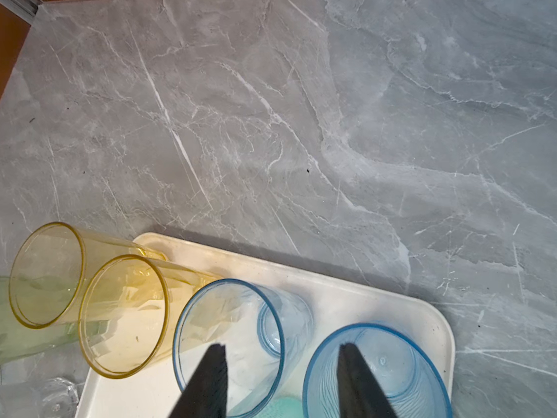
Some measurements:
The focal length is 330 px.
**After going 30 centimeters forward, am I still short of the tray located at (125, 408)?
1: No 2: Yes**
1

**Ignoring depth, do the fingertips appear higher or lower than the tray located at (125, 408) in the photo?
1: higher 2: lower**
1

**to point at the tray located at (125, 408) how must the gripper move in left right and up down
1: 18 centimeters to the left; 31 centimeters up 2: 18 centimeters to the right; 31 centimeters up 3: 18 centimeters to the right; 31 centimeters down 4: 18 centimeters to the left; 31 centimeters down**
4

